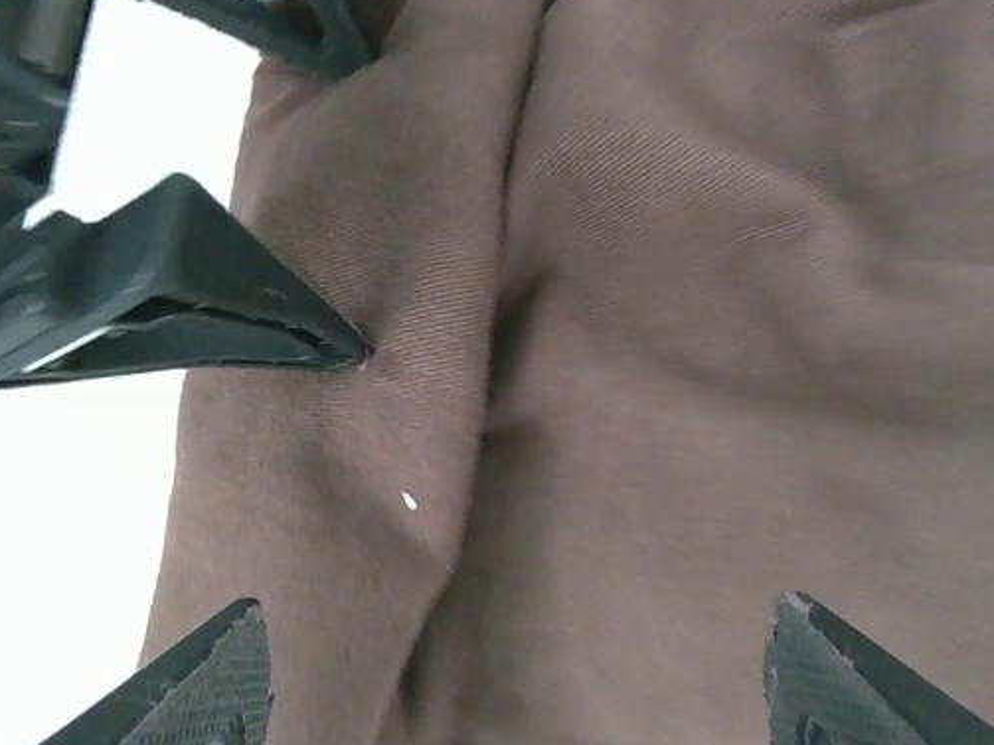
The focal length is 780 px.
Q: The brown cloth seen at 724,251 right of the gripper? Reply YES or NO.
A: YES
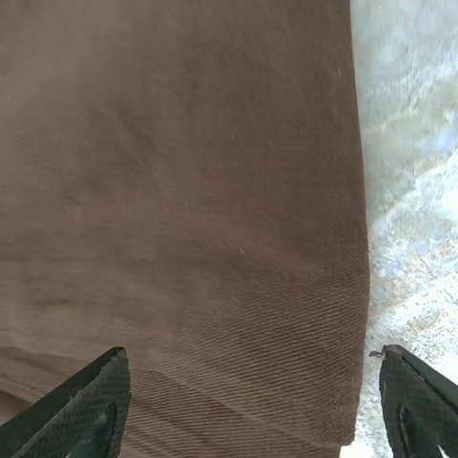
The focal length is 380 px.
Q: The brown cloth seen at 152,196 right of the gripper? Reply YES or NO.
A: NO
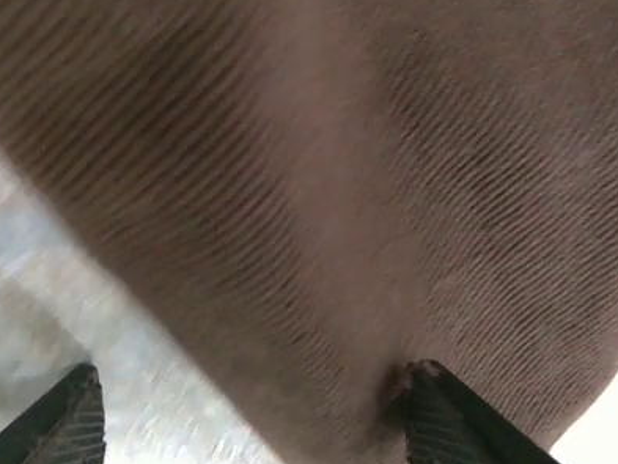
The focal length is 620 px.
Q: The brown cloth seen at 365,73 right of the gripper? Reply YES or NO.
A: YES
